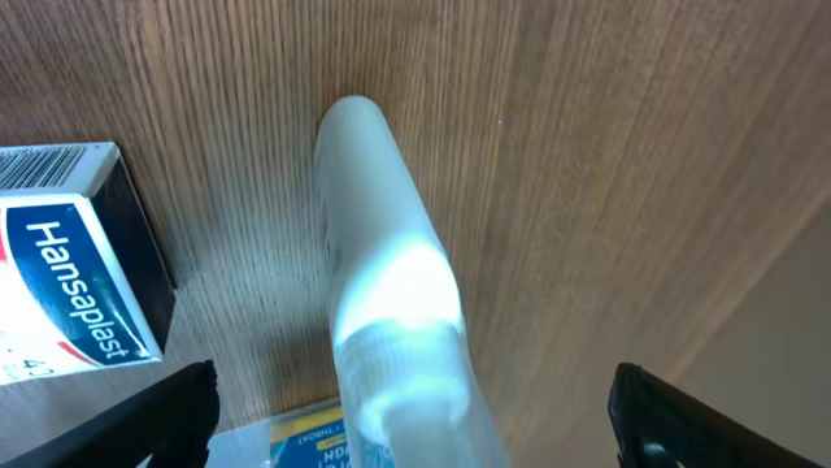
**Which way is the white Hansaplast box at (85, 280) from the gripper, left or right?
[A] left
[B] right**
A

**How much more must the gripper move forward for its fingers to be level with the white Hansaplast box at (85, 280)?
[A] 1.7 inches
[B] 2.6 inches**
A

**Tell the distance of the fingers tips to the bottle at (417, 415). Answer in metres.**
0.015 metres

